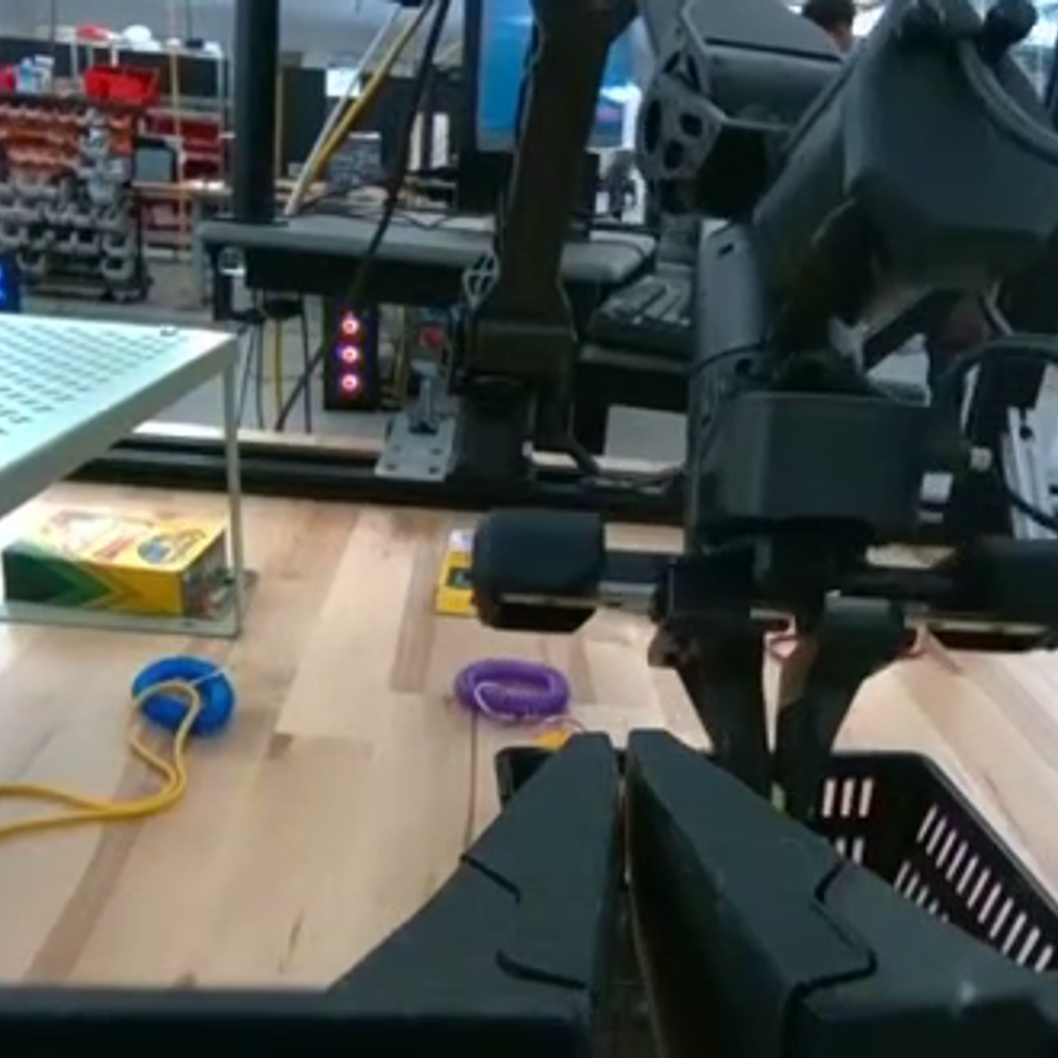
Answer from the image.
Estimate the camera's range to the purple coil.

19.8 inches

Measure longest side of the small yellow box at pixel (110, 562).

4.6 inches

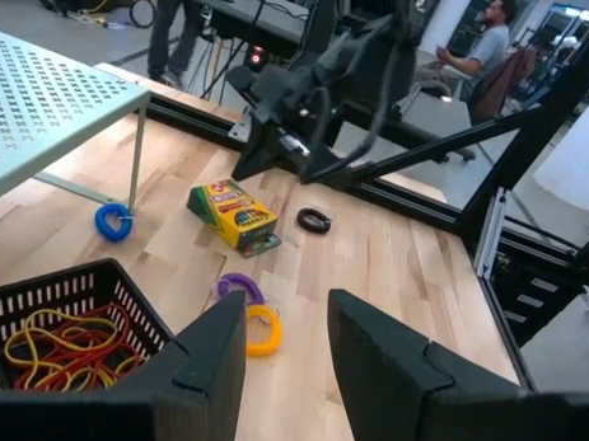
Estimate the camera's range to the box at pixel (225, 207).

19.9 inches

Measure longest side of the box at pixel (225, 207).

4.7 inches

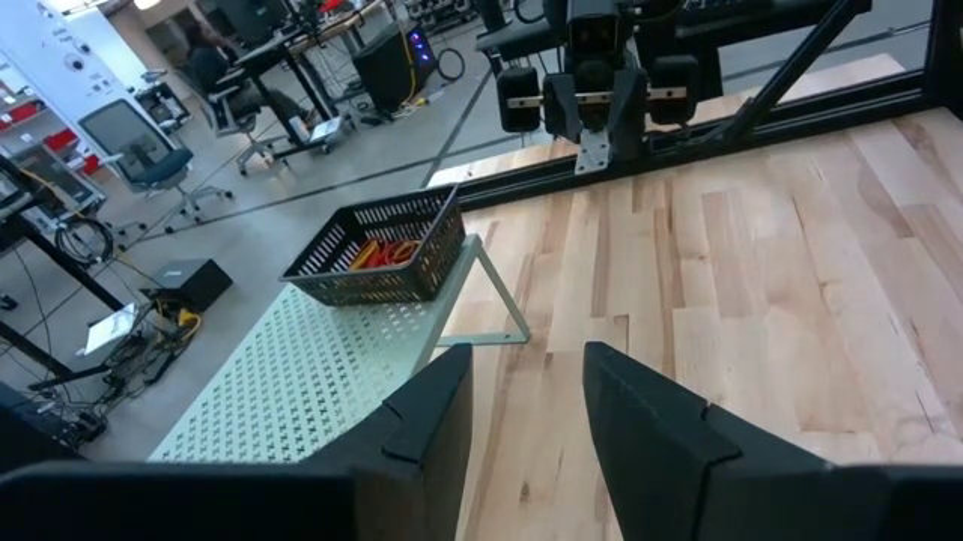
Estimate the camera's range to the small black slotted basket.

18.9 inches

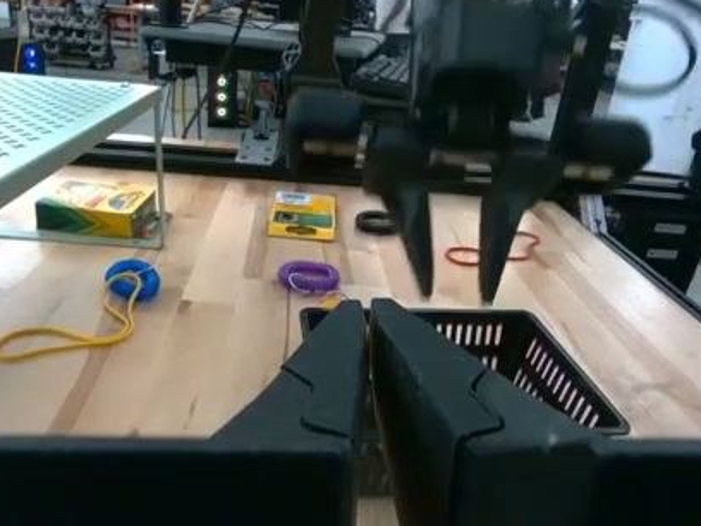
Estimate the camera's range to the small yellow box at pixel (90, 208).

21.6 inches

